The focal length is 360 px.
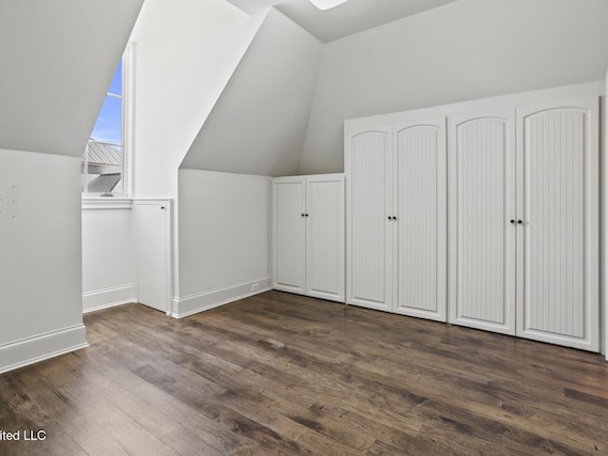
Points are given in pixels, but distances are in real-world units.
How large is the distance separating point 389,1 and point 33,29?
2407 millimetres

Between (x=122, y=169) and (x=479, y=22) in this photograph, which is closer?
(x=479, y=22)

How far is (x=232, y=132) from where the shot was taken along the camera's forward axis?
3526mm

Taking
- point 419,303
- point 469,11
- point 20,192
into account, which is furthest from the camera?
point 419,303

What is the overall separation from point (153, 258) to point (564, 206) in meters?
3.66

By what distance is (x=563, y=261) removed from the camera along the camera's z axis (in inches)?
108

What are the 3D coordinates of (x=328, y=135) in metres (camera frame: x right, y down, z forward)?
(0.29, -1.11, 4.26)

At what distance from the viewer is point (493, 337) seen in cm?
293

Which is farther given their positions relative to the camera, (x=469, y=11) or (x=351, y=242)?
(x=351, y=242)

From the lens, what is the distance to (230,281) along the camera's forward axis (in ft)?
13.1

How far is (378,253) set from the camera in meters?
3.64

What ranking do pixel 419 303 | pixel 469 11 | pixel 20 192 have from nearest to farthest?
1. pixel 20 192
2. pixel 469 11
3. pixel 419 303

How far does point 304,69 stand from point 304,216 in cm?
158

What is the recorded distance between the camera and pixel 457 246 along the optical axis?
3.19 m

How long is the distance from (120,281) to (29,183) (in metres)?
1.68

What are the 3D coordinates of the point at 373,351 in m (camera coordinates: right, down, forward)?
(0.51, 0.91, 2.65)

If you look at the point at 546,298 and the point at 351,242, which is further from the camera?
the point at 351,242

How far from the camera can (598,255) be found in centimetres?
263

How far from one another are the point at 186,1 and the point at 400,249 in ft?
9.40

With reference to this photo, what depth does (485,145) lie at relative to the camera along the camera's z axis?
3014 mm

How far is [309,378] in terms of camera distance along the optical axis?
223 centimetres

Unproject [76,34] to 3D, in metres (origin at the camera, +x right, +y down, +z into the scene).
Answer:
(-1.27, -1.08, 1.95)

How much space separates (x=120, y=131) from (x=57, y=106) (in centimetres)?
168
